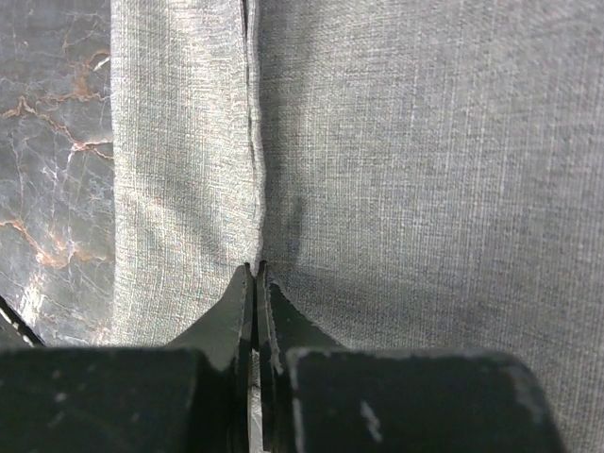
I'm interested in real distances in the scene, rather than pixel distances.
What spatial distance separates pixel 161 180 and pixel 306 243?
61 millimetres

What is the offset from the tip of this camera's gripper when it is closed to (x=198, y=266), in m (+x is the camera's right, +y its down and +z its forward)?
(-0.023, -0.002, 0.004)

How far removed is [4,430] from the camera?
0.028m

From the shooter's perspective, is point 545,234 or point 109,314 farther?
point 109,314

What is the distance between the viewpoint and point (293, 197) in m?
0.142

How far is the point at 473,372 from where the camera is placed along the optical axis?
1.36 inches

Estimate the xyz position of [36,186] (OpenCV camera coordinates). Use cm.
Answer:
(-14.1, -2.1, 20.2)

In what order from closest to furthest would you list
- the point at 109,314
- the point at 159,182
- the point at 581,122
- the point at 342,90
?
the point at 581,122 → the point at 342,90 → the point at 159,182 → the point at 109,314

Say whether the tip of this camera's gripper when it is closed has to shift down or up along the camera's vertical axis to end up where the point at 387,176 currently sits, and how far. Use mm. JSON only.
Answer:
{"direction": "up", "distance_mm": 33}

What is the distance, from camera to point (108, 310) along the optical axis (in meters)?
0.189

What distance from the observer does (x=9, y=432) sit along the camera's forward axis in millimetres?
28

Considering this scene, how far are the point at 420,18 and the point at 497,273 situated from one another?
76 mm

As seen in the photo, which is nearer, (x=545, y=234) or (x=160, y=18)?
(x=545, y=234)

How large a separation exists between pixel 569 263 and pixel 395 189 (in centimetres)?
4.9

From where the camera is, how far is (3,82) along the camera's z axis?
206 mm

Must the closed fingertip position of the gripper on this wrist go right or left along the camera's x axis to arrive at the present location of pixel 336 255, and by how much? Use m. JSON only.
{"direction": "right", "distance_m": 0.028}

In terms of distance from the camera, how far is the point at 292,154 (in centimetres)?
14.0

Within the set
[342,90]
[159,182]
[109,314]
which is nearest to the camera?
[342,90]

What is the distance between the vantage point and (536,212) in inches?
4.52

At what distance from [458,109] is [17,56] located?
0.216 m

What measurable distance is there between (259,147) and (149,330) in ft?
0.282

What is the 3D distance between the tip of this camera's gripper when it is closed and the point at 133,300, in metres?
0.055

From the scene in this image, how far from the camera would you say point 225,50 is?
5.59 inches

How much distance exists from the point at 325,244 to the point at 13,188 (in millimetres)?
183

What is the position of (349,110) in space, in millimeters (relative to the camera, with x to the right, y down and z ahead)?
(15, -37, 132)

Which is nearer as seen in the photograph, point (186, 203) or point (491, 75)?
point (491, 75)

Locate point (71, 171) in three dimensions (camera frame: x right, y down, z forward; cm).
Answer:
(-11.4, -2.7, 19.1)
